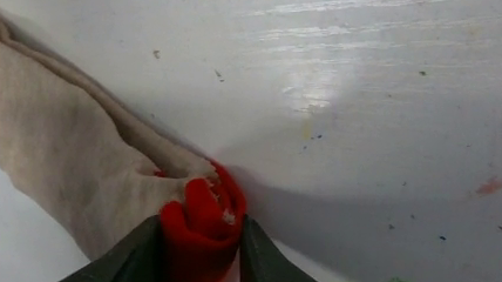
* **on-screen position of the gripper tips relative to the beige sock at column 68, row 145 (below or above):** below
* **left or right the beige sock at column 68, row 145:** left
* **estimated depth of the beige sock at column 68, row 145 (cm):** 18.5
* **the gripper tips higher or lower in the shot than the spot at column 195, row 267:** higher
